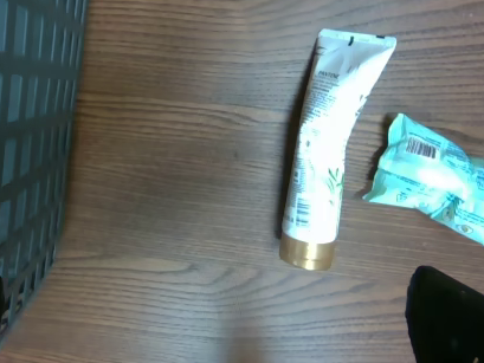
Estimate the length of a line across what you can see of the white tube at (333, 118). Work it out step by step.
Real size ≈ 20.2 cm
Edge pixels: (292, 263), (358, 35)
Size in the image = sqrt((358 - 292)^2 + (263 - 35)^2) = 237 px
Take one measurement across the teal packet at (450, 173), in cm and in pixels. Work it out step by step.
Real size ≈ 6.4 cm
Edge pixels: (433, 217), (460, 148)
Size in the image = sqrt((460 - 433)^2 + (217 - 148)^2) = 74 px
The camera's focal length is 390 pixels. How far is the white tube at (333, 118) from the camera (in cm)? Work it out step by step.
Distance = focal length * real size / size in the image = 390 * 20.2 / 237 = 33.2 cm
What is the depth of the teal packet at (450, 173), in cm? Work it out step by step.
Distance = focal length * real size / size in the image = 390 * 6.4 / 74 = 33.7 cm
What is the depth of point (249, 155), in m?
0.372
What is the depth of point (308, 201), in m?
0.326
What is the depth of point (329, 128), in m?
0.318
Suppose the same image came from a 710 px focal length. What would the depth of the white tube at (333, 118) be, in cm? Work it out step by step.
Distance = focal length * real size / size in the image = 710 * 20.2 / 237 = 60.5 cm
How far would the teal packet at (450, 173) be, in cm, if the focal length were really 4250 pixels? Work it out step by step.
Distance = focal length * real size / size in the image = 4250 * 6.4 / 74 = 367.6 cm
